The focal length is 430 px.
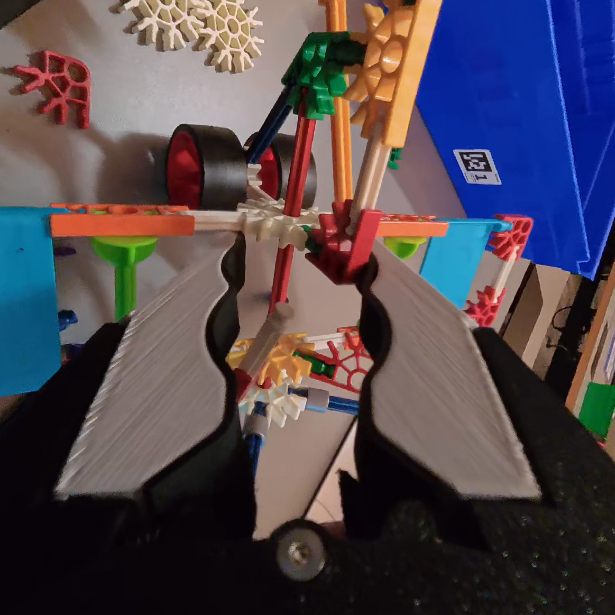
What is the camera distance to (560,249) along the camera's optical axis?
0.372 m

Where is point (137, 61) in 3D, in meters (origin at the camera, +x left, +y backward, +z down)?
(0.070, -0.168, -0.102)

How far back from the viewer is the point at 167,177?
0.598ft

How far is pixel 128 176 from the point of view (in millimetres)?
176

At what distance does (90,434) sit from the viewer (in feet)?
0.232

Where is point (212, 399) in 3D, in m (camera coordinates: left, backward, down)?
(0.017, -0.077, 0.016)

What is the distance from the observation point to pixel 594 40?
0.387m

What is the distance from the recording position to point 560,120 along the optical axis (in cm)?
25.1

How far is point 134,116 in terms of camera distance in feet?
0.565

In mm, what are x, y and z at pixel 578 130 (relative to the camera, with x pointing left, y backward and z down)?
(-296, -454, -197)

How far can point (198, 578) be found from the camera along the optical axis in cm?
5.1

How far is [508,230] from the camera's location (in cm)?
20.4

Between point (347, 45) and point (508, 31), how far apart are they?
17.0cm
